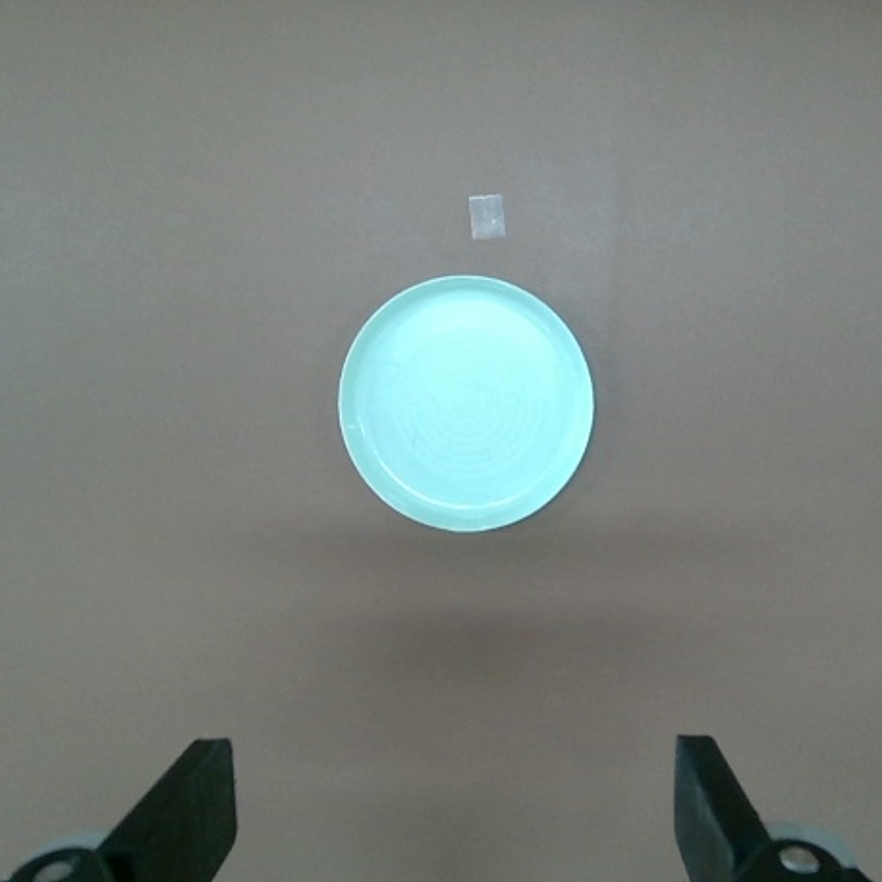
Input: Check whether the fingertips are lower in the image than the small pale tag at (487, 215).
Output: yes
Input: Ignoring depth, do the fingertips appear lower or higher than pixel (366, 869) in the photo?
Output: higher
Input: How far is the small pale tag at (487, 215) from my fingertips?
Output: 44.3 cm
